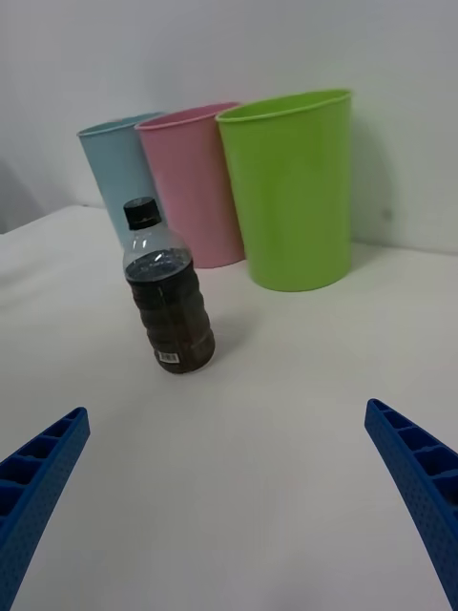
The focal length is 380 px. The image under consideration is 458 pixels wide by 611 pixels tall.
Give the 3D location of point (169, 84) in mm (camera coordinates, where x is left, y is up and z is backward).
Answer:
(99, 400, -663)

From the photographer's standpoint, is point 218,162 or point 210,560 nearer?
point 210,560

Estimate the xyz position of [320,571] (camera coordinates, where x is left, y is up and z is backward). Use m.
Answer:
(-0.060, -0.165, -0.232)

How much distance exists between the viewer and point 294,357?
400 mm

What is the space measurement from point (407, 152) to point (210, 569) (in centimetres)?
50.7

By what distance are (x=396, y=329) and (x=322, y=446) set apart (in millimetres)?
171

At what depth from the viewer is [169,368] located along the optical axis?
407mm

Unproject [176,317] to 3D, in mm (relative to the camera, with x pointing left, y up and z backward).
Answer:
(47, -9, -369)

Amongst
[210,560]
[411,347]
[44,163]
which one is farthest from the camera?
[44,163]

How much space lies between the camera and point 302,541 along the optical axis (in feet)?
0.814

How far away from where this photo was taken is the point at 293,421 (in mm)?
331

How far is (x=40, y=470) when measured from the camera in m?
0.105

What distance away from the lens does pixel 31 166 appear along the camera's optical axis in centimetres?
117.1

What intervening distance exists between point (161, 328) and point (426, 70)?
16.46 inches

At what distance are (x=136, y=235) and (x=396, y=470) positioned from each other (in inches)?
11.48

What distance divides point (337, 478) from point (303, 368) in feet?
0.400

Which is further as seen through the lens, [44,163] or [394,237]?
[44,163]

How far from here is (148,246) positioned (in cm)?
34.5

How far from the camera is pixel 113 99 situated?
77.5 cm

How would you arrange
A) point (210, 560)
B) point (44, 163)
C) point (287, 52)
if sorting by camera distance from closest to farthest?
point (210, 560) → point (287, 52) → point (44, 163)

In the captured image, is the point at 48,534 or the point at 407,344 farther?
the point at 407,344

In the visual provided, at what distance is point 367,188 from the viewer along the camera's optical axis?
1.767 ft

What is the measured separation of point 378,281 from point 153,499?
374 millimetres
